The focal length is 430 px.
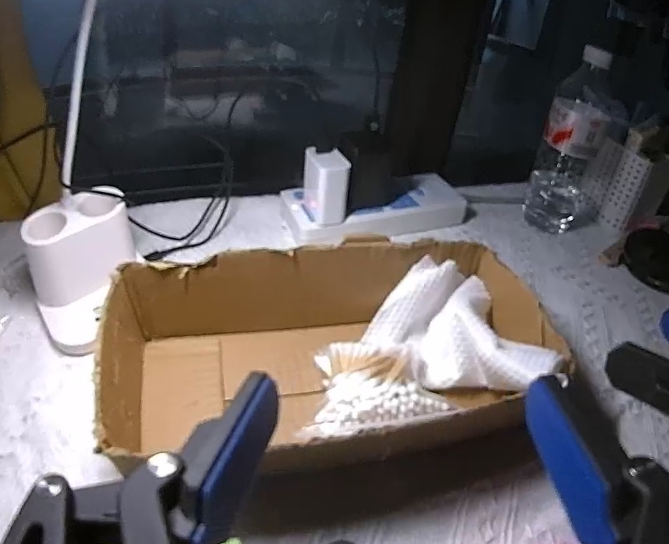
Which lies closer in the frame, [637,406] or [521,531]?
[521,531]

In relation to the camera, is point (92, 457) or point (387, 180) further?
point (387, 180)

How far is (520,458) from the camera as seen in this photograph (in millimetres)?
238

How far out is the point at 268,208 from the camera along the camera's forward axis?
43.5 cm

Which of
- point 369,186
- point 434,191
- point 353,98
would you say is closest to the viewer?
point 369,186

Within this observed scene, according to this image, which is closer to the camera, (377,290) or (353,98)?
(377,290)

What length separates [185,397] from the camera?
253 millimetres

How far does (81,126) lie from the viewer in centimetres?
39.0

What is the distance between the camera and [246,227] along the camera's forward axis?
411 mm

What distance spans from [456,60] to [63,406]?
20.70 inches

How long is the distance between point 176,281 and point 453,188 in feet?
1.212

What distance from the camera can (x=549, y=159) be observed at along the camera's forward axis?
0.418m

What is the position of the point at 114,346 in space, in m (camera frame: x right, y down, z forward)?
(-0.127, 0.042, 0.218)

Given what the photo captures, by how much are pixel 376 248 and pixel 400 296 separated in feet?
0.119

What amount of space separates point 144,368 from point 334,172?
21.5 cm

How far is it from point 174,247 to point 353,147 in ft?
0.605

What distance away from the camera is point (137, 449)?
213 mm

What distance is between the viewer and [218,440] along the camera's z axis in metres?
0.087

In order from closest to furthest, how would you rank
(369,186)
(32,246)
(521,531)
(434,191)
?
1. (521,531)
2. (32,246)
3. (369,186)
4. (434,191)

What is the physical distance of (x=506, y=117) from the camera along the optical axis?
0.587m

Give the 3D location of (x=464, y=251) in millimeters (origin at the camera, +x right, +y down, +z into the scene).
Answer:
(96, -16, 304)

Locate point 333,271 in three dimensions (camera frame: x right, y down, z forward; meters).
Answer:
(-0.001, -0.001, 0.288)

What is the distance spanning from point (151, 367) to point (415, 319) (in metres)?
0.183
